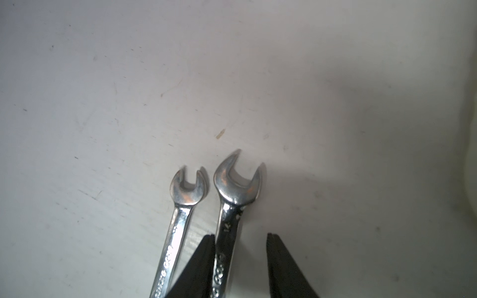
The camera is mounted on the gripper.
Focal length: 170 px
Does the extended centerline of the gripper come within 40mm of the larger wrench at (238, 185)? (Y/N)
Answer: Y
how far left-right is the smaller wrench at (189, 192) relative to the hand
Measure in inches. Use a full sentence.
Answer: Measured sideways from the fingers, the position of the smaller wrench at (189, 192) is 1.2in to the left.
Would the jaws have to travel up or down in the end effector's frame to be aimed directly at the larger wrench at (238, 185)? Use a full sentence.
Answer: For pointing at the larger wrench at (238, 185), the required vertical shift in the gripper frame is up.
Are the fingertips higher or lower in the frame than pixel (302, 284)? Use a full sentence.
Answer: The fingertips are higher in the frame.
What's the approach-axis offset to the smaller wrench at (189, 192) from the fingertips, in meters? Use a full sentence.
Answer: To be level with the smaller wrench at (189, 192), the gripper must still advance 0.019m.
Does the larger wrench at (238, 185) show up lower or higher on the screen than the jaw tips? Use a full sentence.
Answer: In the photo, the larger wrench at (238, 185) appears higher than the jaw tips.
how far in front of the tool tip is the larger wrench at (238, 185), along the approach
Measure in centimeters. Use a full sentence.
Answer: The fingertips would draw even with the larger wrench at (238, 185) after a forward move of 2.0cm.
